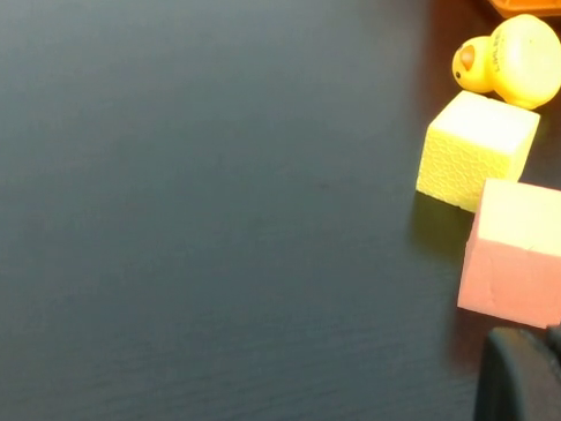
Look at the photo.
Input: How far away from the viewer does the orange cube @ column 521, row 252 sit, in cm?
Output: 22.6cm
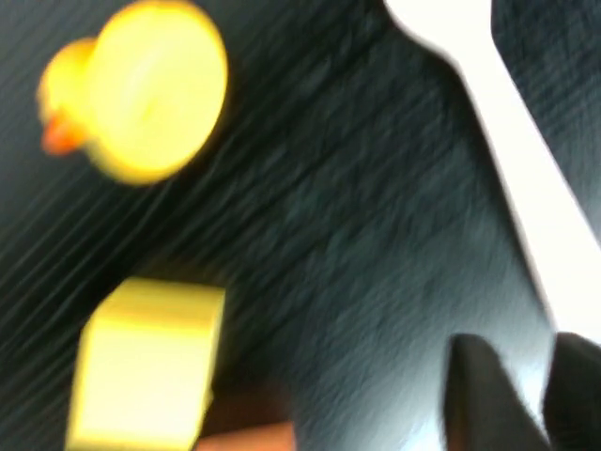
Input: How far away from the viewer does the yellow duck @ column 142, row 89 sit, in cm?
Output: 16.0cm
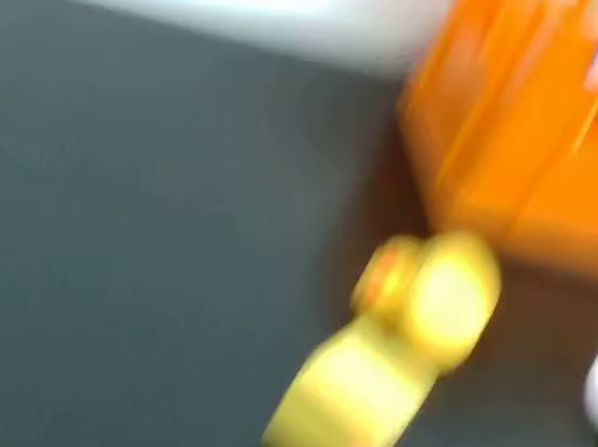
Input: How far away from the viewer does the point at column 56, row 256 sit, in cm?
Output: 39.9cm
